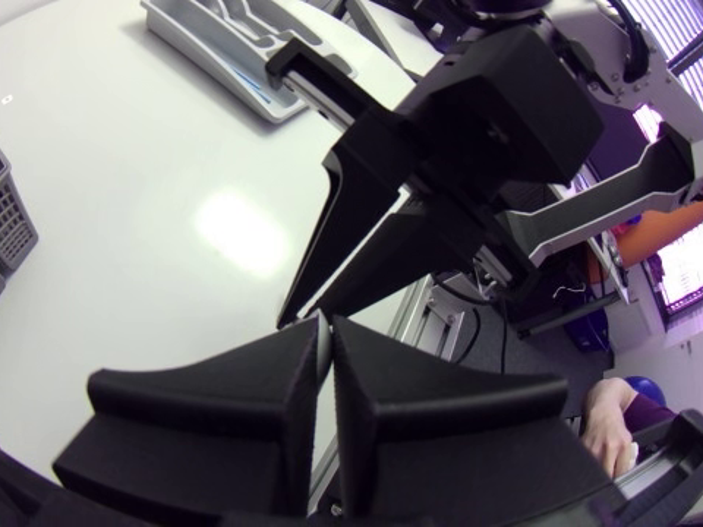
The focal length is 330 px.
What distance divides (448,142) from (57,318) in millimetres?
339

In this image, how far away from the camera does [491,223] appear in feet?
0.449

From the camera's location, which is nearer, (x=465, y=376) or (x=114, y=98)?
(x=465, y=376)

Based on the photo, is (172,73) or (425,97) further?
(172,73)

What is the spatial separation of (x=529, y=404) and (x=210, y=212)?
367 mm

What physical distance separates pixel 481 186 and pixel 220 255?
28.5 cm

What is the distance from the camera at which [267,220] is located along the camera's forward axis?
15.13 inches

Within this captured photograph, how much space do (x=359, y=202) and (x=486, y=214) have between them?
5.8cm

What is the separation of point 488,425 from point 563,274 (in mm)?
1744

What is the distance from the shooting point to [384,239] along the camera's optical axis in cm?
13.4

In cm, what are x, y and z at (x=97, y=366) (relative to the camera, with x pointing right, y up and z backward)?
(-22.5, -9.9, -22.5)

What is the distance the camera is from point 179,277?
0.302 m

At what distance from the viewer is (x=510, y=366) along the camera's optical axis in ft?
5.338

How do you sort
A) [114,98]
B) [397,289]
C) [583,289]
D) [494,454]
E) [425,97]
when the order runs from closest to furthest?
1. [494,454]
2. [425,97]
3. [397,289]
4. [114,98]
5. [583,289]

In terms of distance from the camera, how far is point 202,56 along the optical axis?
1.279 feet

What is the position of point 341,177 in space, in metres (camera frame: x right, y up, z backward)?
(-0.003, 0.031, -0.117)

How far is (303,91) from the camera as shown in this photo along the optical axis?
0.128 m

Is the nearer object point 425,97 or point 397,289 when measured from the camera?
point 425,97

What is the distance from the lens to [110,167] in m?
0.294

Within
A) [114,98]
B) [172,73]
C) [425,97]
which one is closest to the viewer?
[425,97]

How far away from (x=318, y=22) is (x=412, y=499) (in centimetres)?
91.6

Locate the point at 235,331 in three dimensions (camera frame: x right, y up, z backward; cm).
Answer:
(-11.5, -7.0, -31.4)

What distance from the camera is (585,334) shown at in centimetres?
204.4
